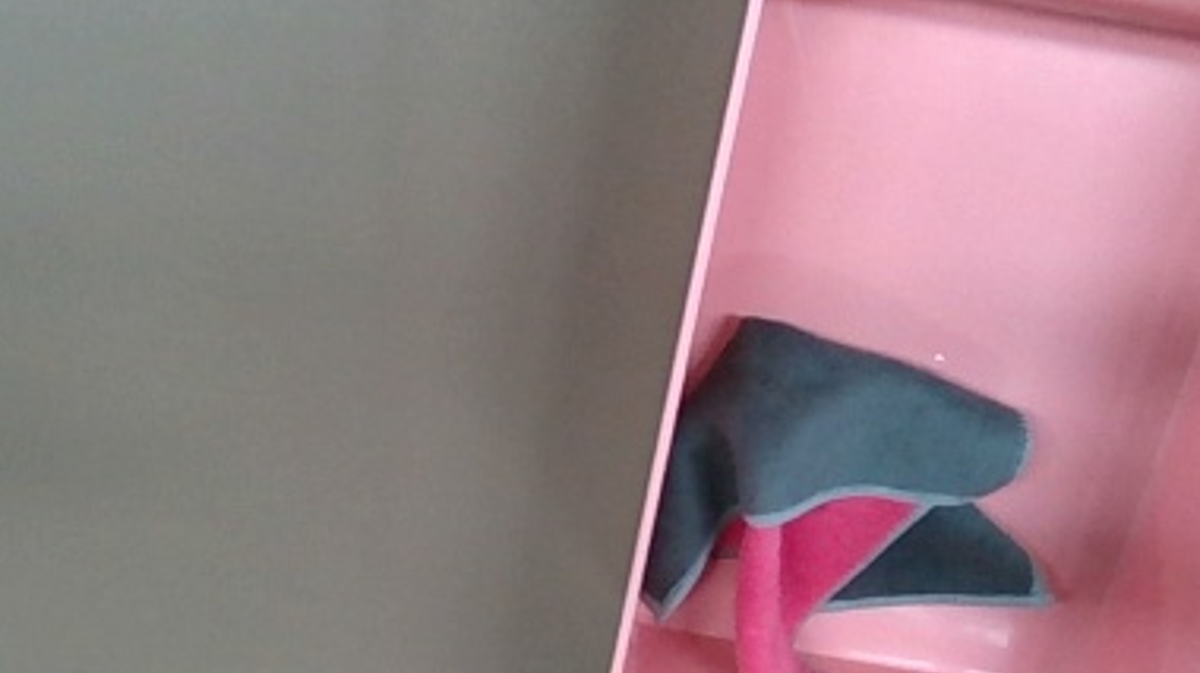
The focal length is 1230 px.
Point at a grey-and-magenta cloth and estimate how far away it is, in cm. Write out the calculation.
Pixel: (828, 469)
Opposite edges: (665, 478), (1044, 601)
Size in pixels = √((1044 - 665)² + (601 - 478)²) = 398 px
Physical size ≈ 18.4 cm
Distance = focal length × physical size / size in pixels = 1230 × 18.4 / 398 = 56.9 cm
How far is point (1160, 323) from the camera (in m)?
0.521
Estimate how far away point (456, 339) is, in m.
0.546
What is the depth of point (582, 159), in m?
0.515
